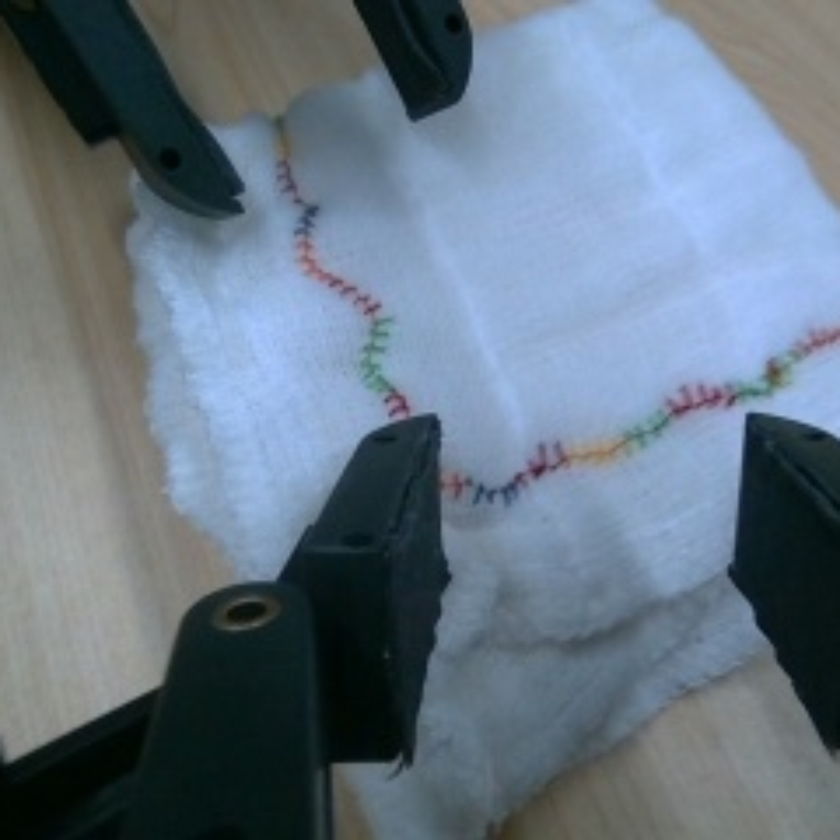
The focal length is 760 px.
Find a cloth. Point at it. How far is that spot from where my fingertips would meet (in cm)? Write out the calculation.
Where the fingertips would meet: pixel (586, 478), depth ≈ 11.2 cm
Cloth: pixel (561, 267), depth ≈ 13.9 cm
Ahead = object depth - fingertip depth = 13.9 - 11.2 = 2.7 cm
Right of the fingertips ≈ -0.2 cm
Down from the fingertips ≈ -3.6 cm
Total distance = sqrt(ahead^2 + right^2 + down^2) = sqrt(2.7^2 + (-0.2)^2 + (-3.6)^2) = 4.5 cm
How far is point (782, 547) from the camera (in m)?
0.084
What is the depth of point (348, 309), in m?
0.129
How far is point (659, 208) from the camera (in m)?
0.147
